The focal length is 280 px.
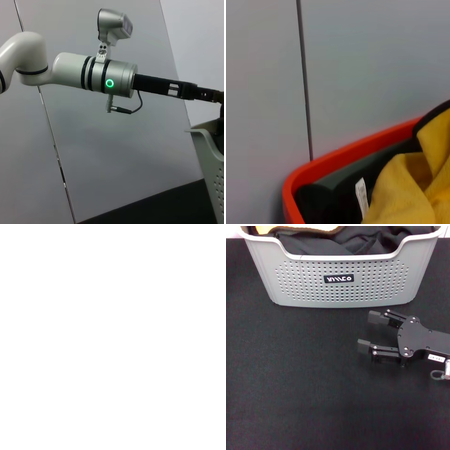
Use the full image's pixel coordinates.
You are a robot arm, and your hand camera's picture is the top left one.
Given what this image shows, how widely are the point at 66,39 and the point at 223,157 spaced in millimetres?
545

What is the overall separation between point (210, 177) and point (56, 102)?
45.7 cm

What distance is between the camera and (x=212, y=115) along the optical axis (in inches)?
29.47

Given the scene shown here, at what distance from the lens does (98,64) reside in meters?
0.45

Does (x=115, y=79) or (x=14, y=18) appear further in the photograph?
(x=14, y=18)

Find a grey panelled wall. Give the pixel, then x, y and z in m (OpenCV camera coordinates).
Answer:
(110, 153), at (-0.003, 0.113, 0.762)

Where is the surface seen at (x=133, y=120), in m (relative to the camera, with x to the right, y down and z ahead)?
(0.060, 0.024, 0.792)

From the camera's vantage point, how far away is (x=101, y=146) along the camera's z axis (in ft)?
2.48

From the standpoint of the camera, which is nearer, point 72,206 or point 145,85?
point 145,85

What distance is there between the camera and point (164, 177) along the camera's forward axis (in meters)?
0.81

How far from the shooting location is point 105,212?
2.414 ft

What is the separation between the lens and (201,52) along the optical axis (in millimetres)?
736

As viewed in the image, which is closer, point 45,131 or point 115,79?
point 115,79

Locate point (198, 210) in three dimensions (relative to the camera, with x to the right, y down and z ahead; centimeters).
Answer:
(18.4, 20.9, 60.4)

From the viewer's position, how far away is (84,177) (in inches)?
28.88

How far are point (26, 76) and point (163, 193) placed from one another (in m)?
0.49

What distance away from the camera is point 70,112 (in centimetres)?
73.7

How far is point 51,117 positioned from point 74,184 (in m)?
0.18
